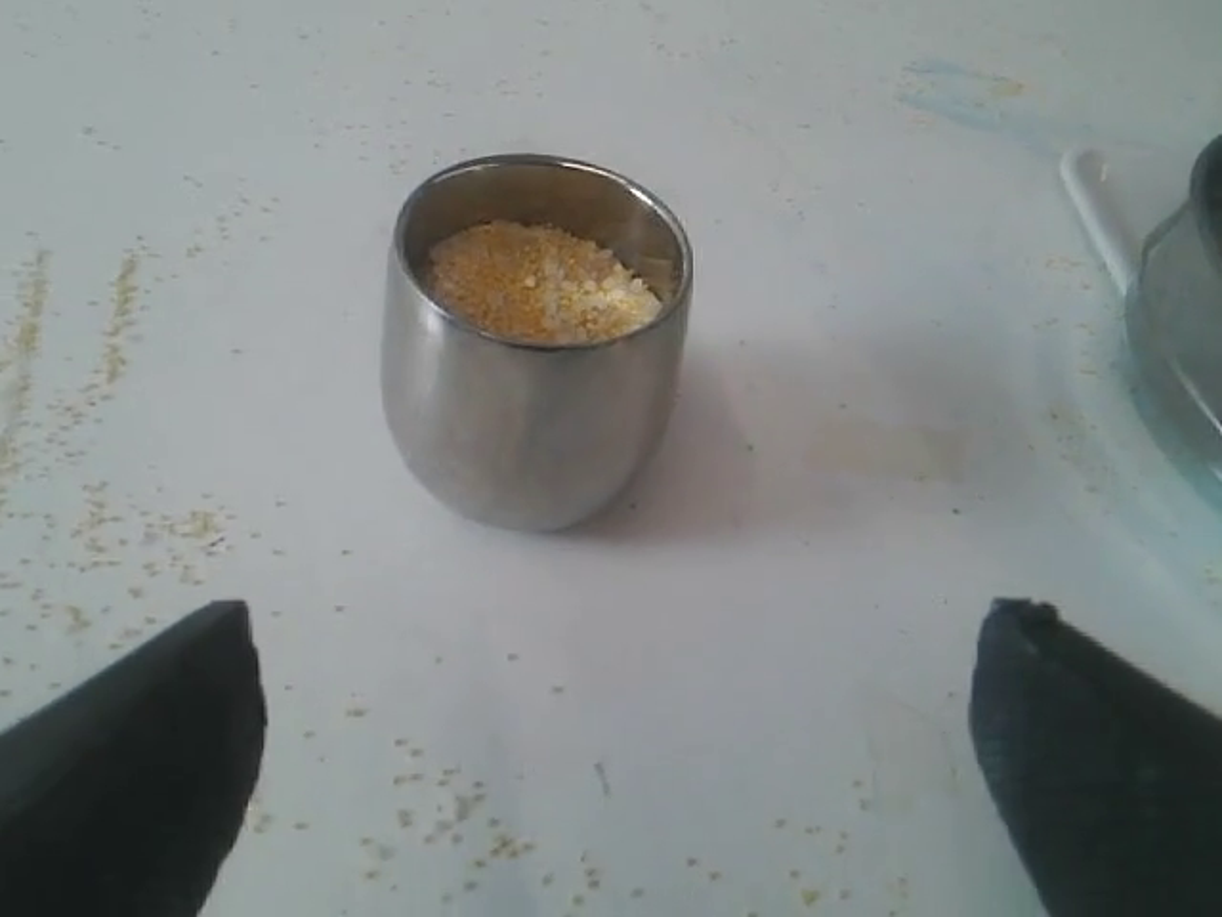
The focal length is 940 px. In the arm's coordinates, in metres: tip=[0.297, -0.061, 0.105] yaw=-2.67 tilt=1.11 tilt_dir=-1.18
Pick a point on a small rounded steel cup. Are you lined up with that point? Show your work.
Small rounded steel cup: at (535, 346)
Going straight down, the gripper lands at: (534, 895)
Error right in the image ~ -0.013 m
Error up in the image ~ 0.082 m
Image right, in the arm's axes = (cos(yaw), sin(yaw)) = (cos(-2.67), sin(-2.67)) = (-0.891, -0.454)
Image up, in the arm's axes = (-sin(yaw), cos(yaw)) = (0.454, -0.891)
Move = error right * image right + error up * image up = -0.013 * (-0.891, -0.454) + 0.082 * (0.454, -0.891) = (0.049, -0.067) m
Target = tip + move = (0.297, -0.061) + (0.049, -0.067) = (0.346, -0.128) m
Length of the move = sqrt(0.049**2 + (-0.067)**2) = 0.083 m
Lined up (within 0.02 m)? 0.083 >= 0.02, so no
